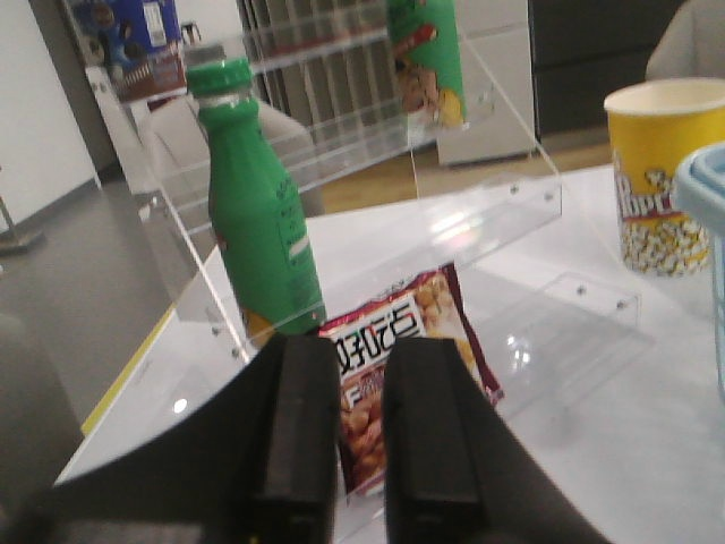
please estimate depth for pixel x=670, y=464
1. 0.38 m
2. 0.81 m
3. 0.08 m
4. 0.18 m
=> 1
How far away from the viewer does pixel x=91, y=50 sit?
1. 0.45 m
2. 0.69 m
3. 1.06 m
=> 1
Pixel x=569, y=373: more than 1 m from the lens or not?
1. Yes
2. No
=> 2
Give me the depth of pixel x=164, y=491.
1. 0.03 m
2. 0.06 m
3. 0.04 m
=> 2
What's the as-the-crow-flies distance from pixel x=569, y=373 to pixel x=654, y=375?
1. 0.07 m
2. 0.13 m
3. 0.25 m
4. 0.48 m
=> 1
